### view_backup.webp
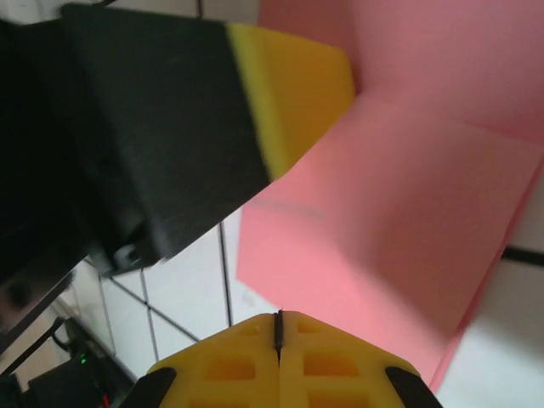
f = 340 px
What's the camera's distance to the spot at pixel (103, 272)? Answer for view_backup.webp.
The scene depth at the spot at pixel (103, 272) is 90 mm.

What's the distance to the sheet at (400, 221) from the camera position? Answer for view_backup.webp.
From the lens, the sheet at (400, 221) is about 101 mm away.

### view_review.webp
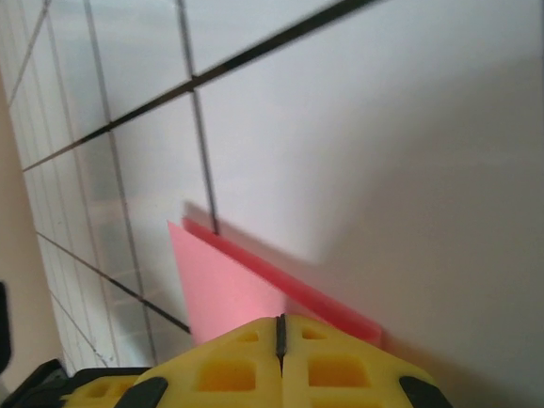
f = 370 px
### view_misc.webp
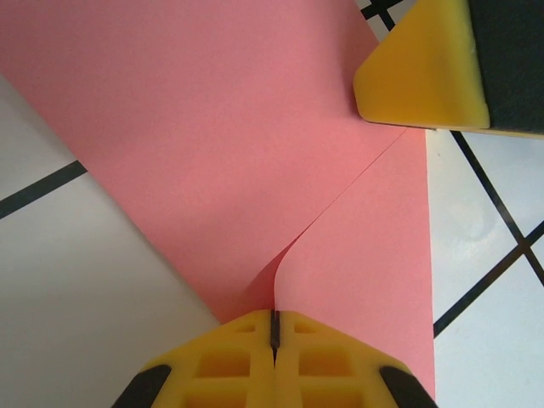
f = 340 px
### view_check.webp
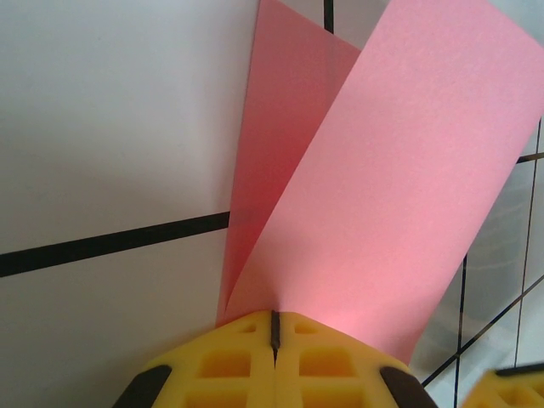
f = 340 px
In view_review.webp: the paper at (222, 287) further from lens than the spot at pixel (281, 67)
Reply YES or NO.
YES.

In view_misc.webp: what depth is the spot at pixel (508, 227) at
From where the picture was taken, the spot at pixel (508, 227) is about 120 mm away.

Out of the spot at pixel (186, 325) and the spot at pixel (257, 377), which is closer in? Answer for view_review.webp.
Checking the spot at pixel (186, 325) against the spot at pixel (257, 377), the one with less depth is the spot at pixel (257, 377).

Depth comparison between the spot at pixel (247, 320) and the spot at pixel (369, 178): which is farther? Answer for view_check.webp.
In terms of distance to the camera, between the spot at pixel (247, 320) and the spot at pixel (369, 178) the larger belongs to the spot at pixel (369, 178).

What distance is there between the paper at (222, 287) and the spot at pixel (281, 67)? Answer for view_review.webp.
The distance of the paper at (222, 287) from the spot at pixel (281, 67) is about 76 mm.

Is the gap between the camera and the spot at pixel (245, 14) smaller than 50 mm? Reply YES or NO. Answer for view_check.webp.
NO.

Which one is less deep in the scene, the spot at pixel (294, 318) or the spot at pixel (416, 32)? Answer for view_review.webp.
Comparing the spot at pixel (294, 318) and the spot at pixel (416, 32), the smaller distance from the camera belongs to the spot at pixel (416, 32).

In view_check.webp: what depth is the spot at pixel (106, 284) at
The scene depth at the spot at pixel (106, 284) is 68 mm.

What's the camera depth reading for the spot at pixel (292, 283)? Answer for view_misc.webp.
The photo places the spot at pixel (292, 283) at a depth of 98 mm.

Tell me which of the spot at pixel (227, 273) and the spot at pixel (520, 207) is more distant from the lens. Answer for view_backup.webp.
Between the spot at pixel (227, 273) and the spot at pixel (520, 207), the object deeper in the scene is the spot at pixel (227, 273).

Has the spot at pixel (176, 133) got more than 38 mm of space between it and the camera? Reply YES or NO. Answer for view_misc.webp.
YES.

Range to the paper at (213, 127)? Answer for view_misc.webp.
The paper at (213, 127) appears at a camera distance of 97 mm.

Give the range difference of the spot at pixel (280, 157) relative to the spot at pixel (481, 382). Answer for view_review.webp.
The depth of the spot at pixel (280, 157) exceeds that of the spot at pixel (481, 382) by 31 mm.

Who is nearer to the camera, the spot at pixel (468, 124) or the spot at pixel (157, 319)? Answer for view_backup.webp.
Comparing the spot at pixel (468, 124) with the spot at pixel (157, 319), the nearer to the camera is the spot at pixel (468, 124).

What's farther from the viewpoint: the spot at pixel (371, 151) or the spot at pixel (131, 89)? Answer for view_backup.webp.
Of the spot at pixel (371, 151) and the spot at pixel (131, 89), the one with the larger depth is the spot at pixel (371, 151).

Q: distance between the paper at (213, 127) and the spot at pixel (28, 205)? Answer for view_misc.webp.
The estimated distance from the spot at pixel (28, 205) to the paper at (213, 127) is 52 mm.

